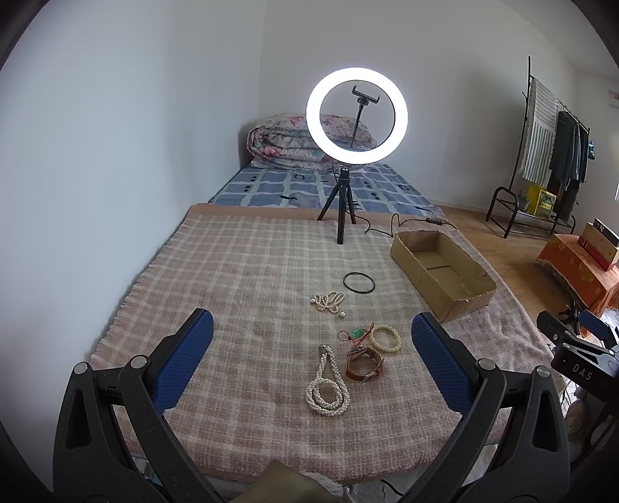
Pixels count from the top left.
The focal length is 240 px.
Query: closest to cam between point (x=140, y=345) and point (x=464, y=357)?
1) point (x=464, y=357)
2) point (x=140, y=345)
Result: 1
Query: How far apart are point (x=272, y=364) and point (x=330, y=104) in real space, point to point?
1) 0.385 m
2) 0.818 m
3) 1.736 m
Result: 3
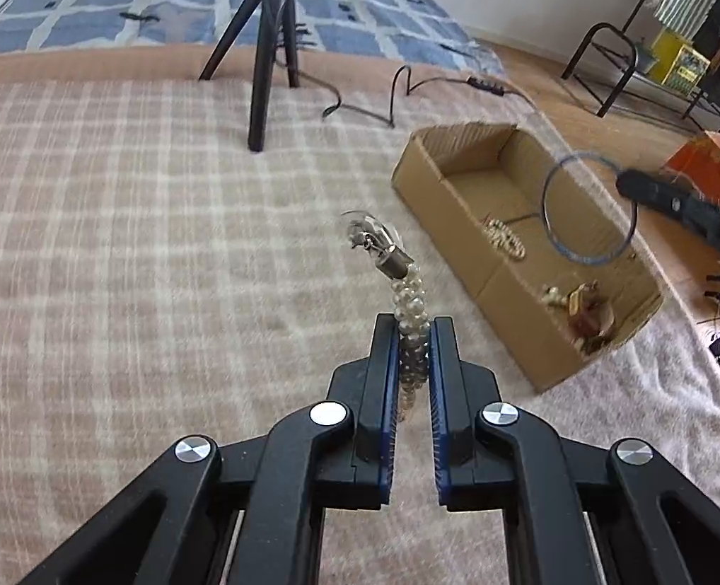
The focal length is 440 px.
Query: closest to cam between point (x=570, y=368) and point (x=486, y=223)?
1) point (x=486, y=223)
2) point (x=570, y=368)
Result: 2
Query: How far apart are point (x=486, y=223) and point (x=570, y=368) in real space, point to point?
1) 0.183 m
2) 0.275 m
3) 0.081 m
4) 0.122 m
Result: 1
